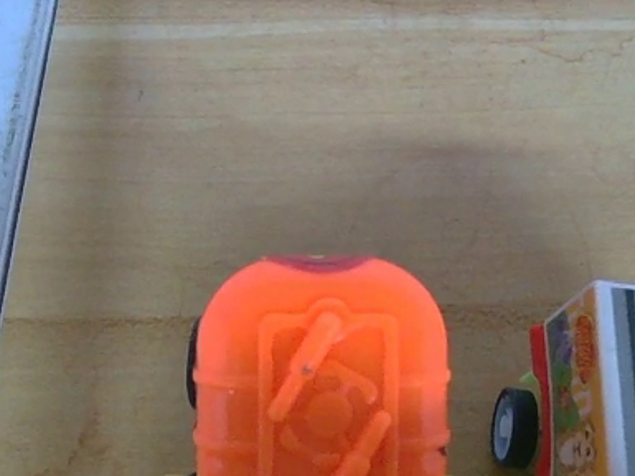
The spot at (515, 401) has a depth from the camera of 104 mm.
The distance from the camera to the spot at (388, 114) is 141 mm.
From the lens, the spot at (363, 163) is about 135 mm away.
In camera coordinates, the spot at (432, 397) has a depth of 67 mm.
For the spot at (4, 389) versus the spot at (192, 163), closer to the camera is the spot at (4, 389).
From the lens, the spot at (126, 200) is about 129 mm away.
